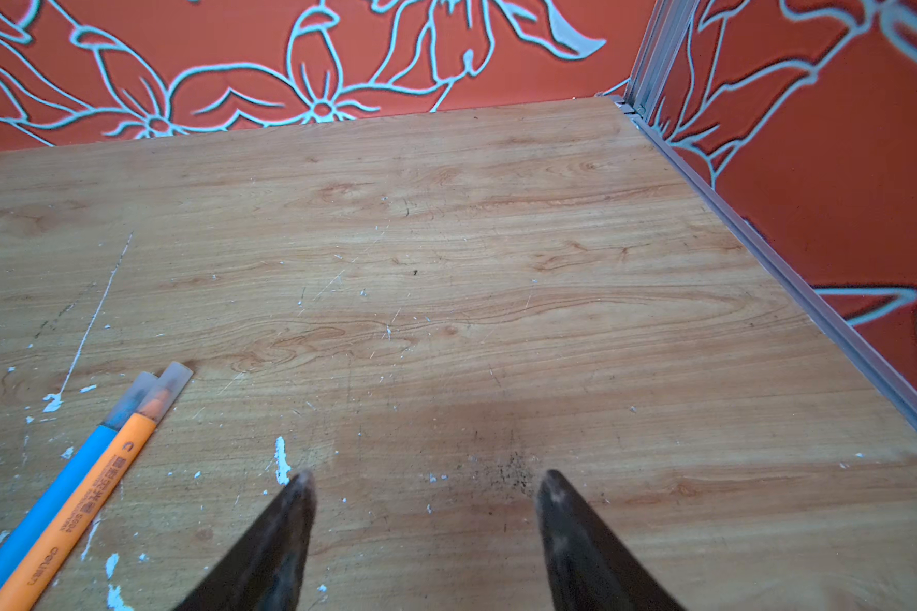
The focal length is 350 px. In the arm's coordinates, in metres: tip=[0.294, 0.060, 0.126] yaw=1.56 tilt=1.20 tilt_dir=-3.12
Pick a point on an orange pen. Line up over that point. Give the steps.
Orange pen: pixel (22, 590)
Spot straight below the gripper: (441, 552)
Offset right in the image ≈ -0.206 m
Offset up in the image ≈ -0.012 m
Image right, in the arm's axes = (cos(yaw), sin(yaw)) = (cos(1.56), sin(1.56)) = (0.011, 1.000)
Image up, in the arm's axes = (-sin(yaw), cos(yaw)) = (-1.000, 0.011)
Move = offset right * image right + offset up * image up = -0.206 * (0.011, 1.000) + (-0.012) * (-1.000, 0.011) = (0.010, -0.206) m
Target = tip + move = (0.294, 0.060) + (0.010, -0.206) = (0.304, -0.146) m
Length of the move = sqrt(0.010^2 + (-0.206)^2) = 0.206 m
Lined up before moving (within 0.02 m)? 0.206 >= 0.02, so no
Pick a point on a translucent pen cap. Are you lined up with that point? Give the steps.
Translucent pen cap: pixel (174, 379)
Spot straight below the gripper: (441, 552)
Offset right in the image ≈ -0.179 m
Offset up in the image ≈ 0.093 m
Image right, in the arm's axes = (cos(yaw), sin(yaw)) = (cos(1.56), sin(1.56)) = (0.011, 1.000)
Image up, in the arm's axes = (-sin(yaw), cos(yaw)) = (-1.000, 0.011)
Move = offset right * image right + offset up * image up = -0.179 * (0.011, 1.000) + 0.093 * (-1.000, 0.011) = (-0.095, -0.178) m
Target = tip + move = (0.294, 0.060) + (-0.095, -0.178) = (0.199, -0.118) m
Length of the move = sqrt((-0.095)^2 + (-0.178)^2) = 0.202 m
Lined up (within 0.02 m)? 0.202 >= 0.02, so no
